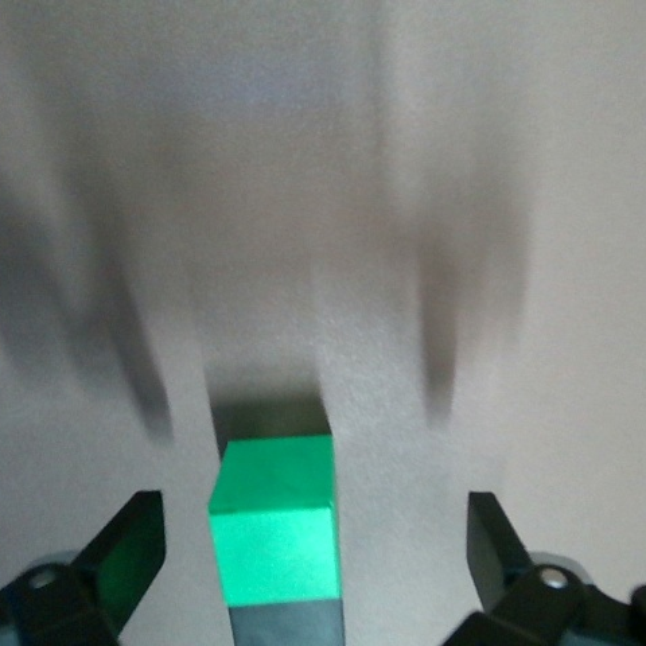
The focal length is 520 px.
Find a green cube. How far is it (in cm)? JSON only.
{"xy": [272, 505], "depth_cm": 12.7}
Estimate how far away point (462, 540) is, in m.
0.192
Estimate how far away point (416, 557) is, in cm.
19.4
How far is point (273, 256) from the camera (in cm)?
14.4
